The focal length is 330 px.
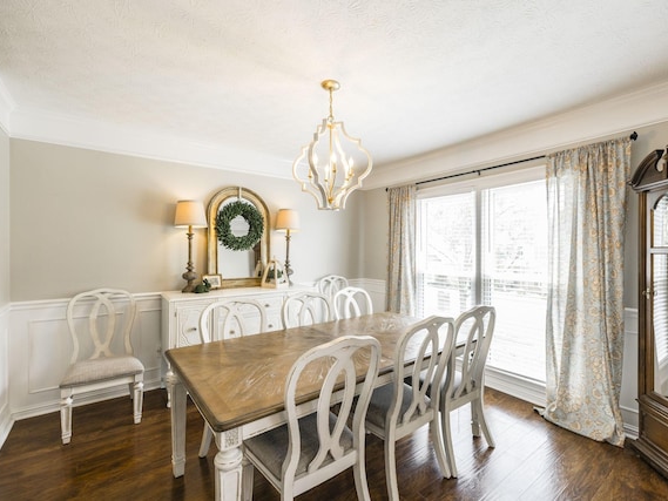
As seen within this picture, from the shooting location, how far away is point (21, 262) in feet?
9.30

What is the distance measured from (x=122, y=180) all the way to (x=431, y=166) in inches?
128

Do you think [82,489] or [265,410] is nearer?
[265,410]

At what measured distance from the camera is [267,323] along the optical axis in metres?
3.48

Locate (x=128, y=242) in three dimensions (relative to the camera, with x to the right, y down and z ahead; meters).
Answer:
(-1.98, -0.08, 3.27)

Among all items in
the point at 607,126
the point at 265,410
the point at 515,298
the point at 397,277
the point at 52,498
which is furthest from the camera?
the point at 397,277

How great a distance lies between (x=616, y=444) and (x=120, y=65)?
4.23 m

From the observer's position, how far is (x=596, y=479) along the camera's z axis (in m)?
1.96

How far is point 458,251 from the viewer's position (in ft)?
11.9

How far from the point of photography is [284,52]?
6.23 feet

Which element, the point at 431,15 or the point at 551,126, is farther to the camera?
the point at 551,126

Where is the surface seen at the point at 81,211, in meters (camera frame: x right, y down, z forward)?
(-2.25, -0.35, 3.05)

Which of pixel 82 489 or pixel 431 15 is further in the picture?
pixel 82 489

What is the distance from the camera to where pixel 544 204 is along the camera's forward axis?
289cm

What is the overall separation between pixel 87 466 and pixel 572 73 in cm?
404

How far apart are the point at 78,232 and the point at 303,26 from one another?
8.89 ft

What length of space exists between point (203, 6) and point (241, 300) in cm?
184

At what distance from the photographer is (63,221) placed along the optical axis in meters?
2.98

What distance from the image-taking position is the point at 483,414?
231 centimetres

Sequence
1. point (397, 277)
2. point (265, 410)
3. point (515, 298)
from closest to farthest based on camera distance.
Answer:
point (265, 410)
point (515, 298)
point (397, 277)

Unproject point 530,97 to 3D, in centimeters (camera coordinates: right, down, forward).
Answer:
(148, -115, 240)

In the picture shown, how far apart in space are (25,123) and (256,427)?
316 centimetres

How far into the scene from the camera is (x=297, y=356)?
201cm
